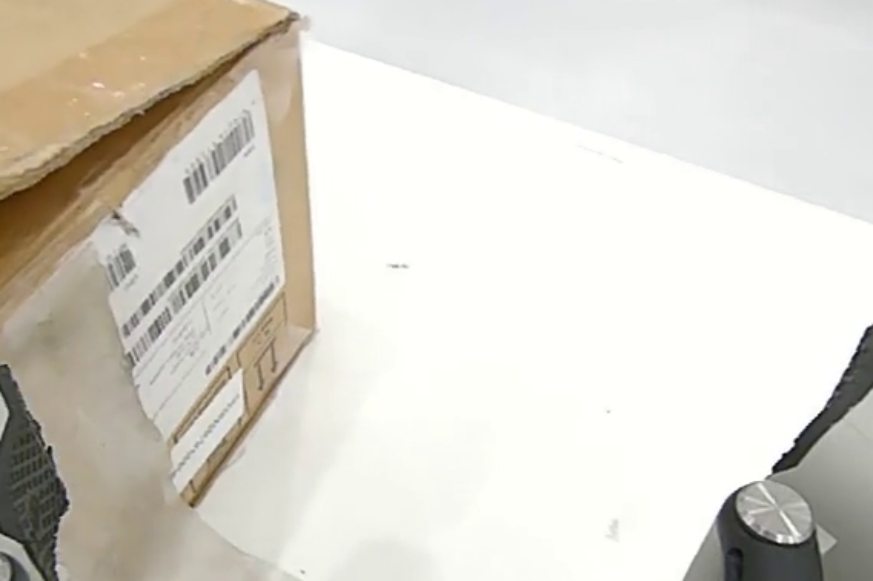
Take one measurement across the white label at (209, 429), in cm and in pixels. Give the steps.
Real span ≈ 3.8 cm
Opposite edges: (172, 472), (243, 391)
Span in the image = √((243 - 172)² + (472 - 391)²) = 108 px
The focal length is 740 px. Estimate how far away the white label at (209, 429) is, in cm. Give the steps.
Distance from the camera = focal length · real span / span in the image = 740 · 3.8 / 108 = 26.0 cm
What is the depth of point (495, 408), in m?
0.32
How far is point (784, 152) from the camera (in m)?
1.47
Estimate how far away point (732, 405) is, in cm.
33.2
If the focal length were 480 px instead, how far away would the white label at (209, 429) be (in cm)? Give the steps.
Distance from the camera = focal length · real span / span in the image = 480 · 3.8 / 108 = 16.9 cm
